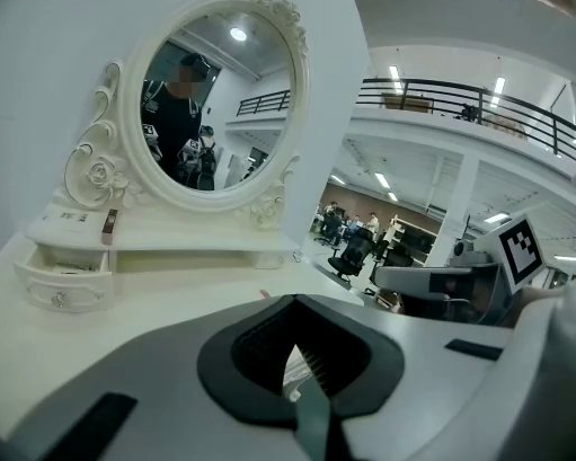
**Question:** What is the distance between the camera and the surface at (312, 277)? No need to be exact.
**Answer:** about 0.65 m

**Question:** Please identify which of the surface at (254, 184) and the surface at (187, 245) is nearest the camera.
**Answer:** the surface at (187, 245)

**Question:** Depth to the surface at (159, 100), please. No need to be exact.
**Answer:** about 0.28 m

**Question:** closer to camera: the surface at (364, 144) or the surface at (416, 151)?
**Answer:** the surface at (416, 151)

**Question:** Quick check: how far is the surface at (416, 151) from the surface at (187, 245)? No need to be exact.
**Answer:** about 3.29 m

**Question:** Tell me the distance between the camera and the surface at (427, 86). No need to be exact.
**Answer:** about 1.81 m

